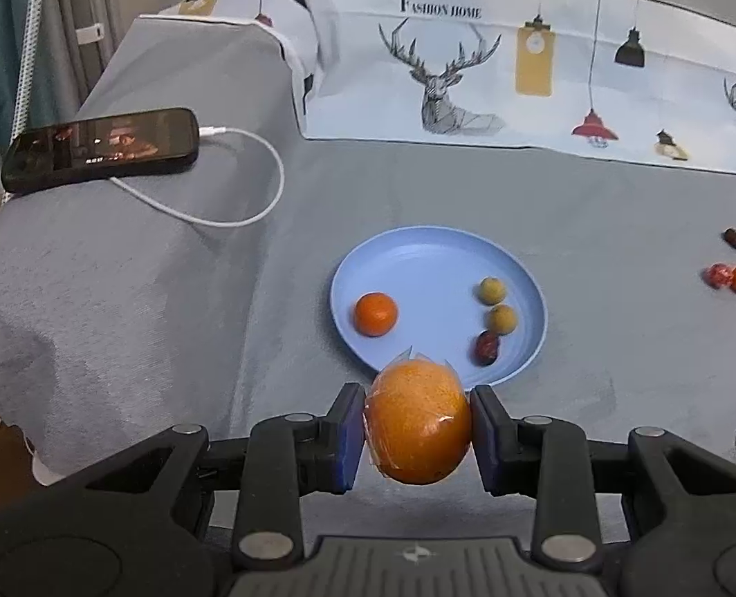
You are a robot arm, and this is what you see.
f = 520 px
Is the point at 555,35 in front of the point at 442,346, as seen from the camera? (yes/no)
Answer: no
Depth reading at the point at 295,38?
Answer: around 24.7 in
Along the viewing direction, how far away is the point at 402,337?
Answer: around 18.1 in
